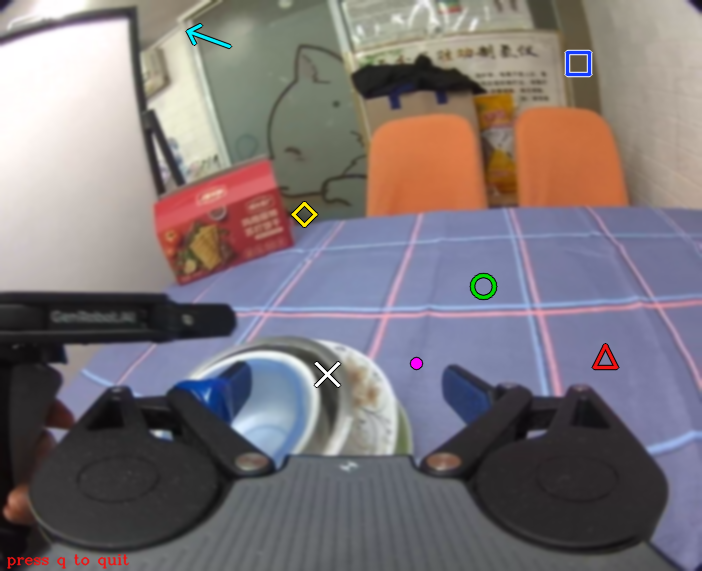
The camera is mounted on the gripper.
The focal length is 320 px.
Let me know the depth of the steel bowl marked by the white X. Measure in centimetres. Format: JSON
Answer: {"estimate_cm": 18.6}
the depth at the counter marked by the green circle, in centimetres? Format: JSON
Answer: {"estimate_cm": 34.1}
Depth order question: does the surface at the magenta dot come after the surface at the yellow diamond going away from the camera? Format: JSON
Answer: {"estimate": false}
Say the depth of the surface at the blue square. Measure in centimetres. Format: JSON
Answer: {"estimate_cm": 85.4}
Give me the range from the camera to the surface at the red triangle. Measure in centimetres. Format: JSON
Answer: {"estimate_cm": 20.8}
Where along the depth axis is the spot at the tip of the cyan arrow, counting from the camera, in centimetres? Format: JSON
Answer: {"estimate_cm": 127.7}
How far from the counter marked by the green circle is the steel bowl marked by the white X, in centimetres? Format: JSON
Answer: {"estimate_cm": 22.8}
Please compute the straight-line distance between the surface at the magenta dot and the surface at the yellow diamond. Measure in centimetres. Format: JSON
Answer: {"estimate_cm": 157.8}
